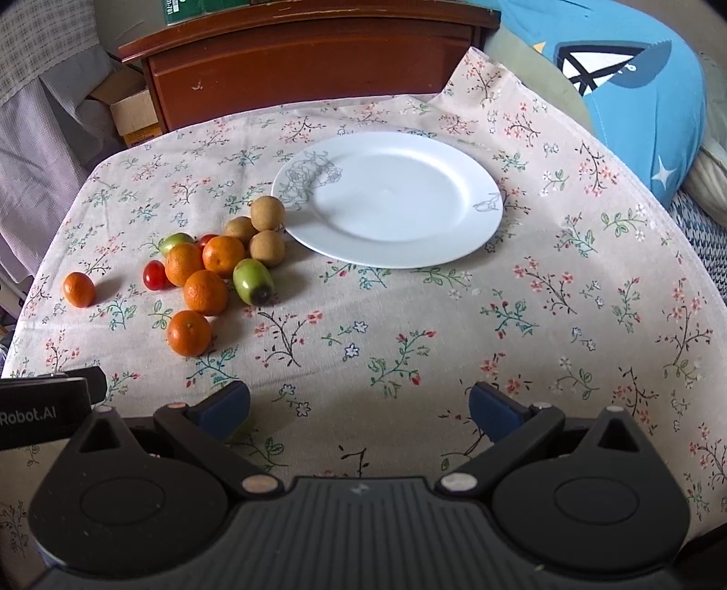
nearer of the surface at (109,210) and the surface at (337,115):
The surface at (109,210)
depth of the surface at (126,125):
44.5 centimetres
farther from camera (the surface at (311,287) vs the surface at (339,453)):
The surface at (311,287)
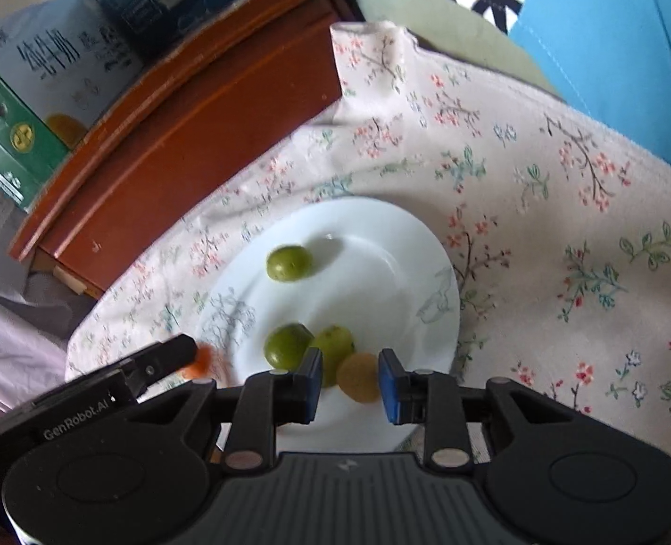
nearer of the surface at (182,242) and the surface at (316,429):
The surface at (316,429)
depth of the surface at (539,138):
15.8 centimetres
farther from camera (the surface at (623,224) vs the surface at (395,43)):
The surface at (395,43)
